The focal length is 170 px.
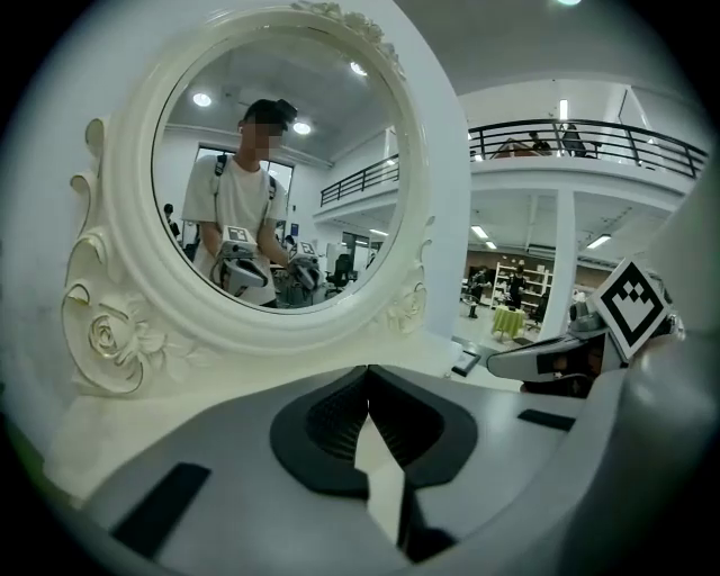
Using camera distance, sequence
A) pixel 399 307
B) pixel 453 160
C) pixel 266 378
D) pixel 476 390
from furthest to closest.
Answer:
pixel 453 160 → pixel 399 307 → pixel 266 378 → pixel 476 390

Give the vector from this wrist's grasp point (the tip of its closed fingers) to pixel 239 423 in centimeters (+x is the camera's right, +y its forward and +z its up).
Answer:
(-5.5, -6.5, 0.1)

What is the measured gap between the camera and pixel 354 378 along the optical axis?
8.9 cm

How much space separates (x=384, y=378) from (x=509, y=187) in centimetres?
306.3

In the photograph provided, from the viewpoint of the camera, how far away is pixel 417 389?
0.072m

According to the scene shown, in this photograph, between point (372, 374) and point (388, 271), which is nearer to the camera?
point (372, 374)

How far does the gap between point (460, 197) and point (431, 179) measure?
0.415m

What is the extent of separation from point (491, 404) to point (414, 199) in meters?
0.404

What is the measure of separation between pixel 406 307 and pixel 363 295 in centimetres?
13.0

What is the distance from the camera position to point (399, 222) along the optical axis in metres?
0.367

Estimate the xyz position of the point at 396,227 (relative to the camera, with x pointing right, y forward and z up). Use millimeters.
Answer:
(78, 370, 131)

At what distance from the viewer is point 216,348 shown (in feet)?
0.526

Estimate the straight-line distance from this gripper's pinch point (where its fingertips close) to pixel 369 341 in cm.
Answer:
23.8

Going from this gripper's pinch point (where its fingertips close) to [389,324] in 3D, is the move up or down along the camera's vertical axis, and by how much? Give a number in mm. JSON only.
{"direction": "down", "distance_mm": 34}

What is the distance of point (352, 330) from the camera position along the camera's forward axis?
0.937 ft

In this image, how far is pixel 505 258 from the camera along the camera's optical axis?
3998 mm

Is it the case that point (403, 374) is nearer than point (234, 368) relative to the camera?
Yes

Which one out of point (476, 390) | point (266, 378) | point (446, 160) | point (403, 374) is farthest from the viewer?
point (446, 160)

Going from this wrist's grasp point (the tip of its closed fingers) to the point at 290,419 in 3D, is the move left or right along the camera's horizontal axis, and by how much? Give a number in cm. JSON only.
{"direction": "left", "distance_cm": 3.5}

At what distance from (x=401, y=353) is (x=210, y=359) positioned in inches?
13.33

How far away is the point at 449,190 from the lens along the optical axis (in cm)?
52.0

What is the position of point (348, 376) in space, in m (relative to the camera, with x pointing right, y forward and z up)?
(-0.008, 0.091, -0.053)

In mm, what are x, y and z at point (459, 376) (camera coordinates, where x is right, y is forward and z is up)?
(273, 406, -256)

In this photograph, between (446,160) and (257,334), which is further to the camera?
(446,160)

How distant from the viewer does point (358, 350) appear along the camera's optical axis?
12.68 inches

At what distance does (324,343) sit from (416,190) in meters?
0.381

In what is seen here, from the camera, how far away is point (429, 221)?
0.382m
